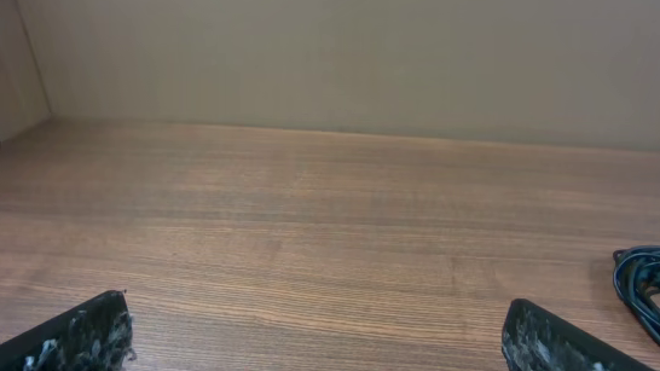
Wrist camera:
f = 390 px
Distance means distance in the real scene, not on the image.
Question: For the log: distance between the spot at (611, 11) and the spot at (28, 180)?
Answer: ~30.7 inches.

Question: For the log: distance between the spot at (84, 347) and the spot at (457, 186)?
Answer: ~18.1 inches.

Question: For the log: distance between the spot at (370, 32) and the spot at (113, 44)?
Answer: ~15.8 inches.

